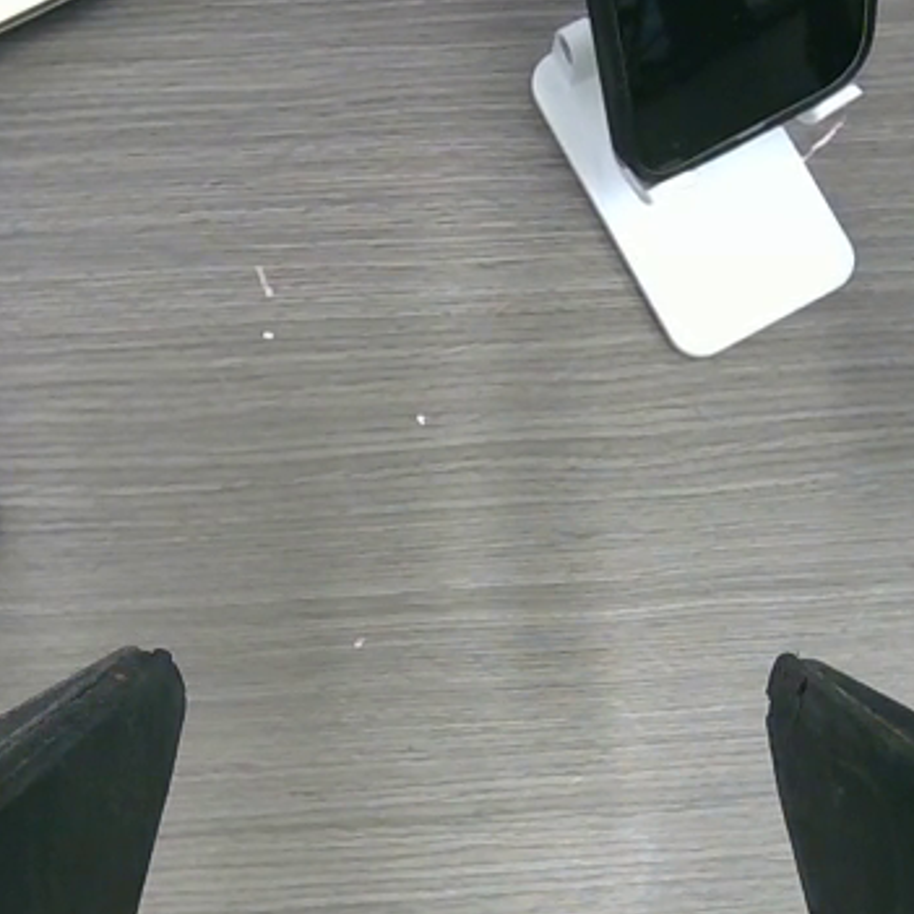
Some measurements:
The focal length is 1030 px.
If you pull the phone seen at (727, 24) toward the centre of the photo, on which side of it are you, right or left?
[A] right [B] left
[B]
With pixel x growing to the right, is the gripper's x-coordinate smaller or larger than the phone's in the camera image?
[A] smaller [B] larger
[A]
